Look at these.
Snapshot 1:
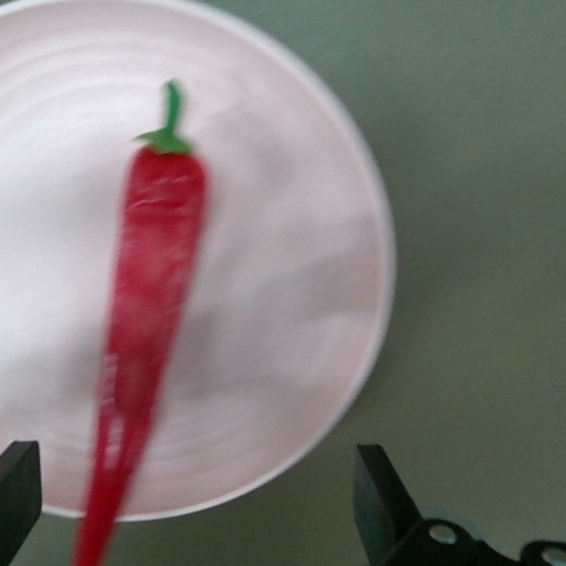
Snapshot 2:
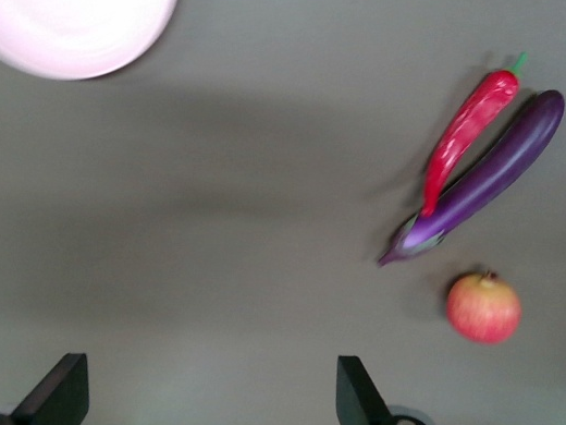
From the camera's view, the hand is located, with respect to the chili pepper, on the left.
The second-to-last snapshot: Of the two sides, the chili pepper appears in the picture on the left.
